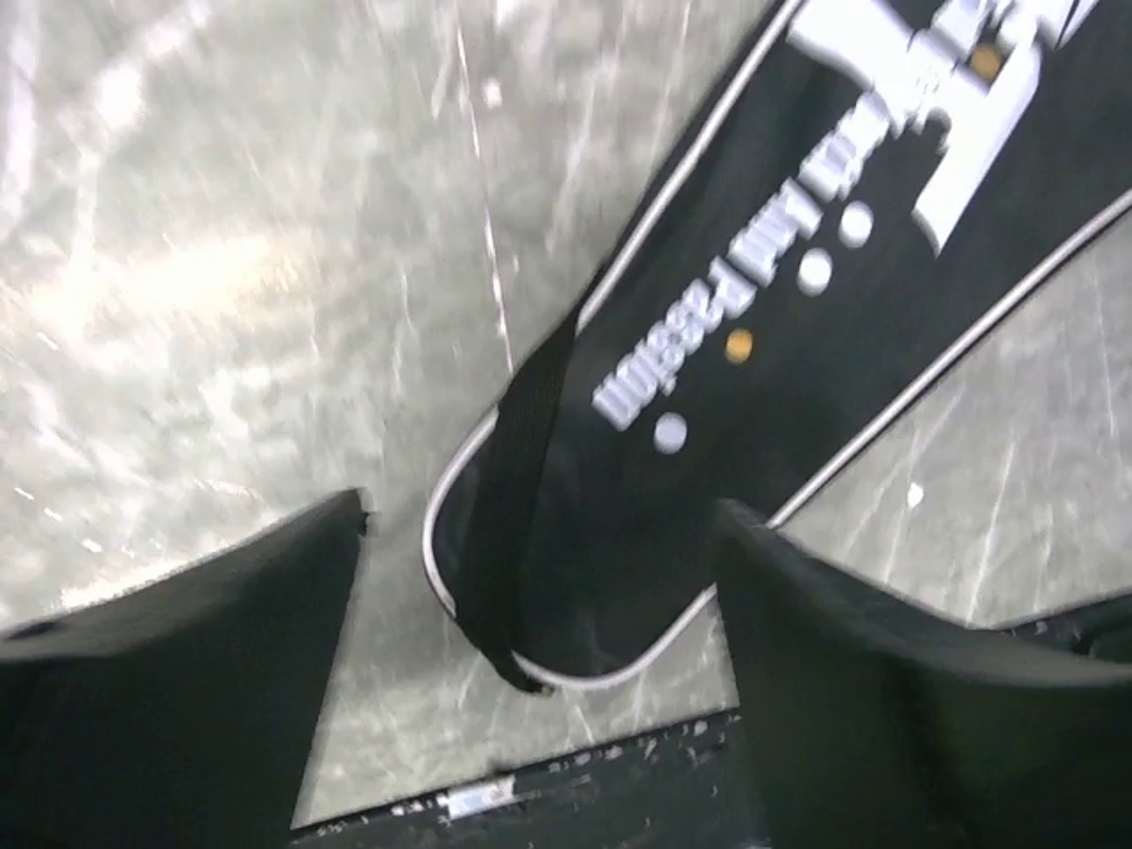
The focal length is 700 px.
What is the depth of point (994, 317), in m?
0.28
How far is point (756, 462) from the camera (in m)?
0.25
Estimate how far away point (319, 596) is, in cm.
12.2
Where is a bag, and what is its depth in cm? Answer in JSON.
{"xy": [894, 163], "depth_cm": 25.2}
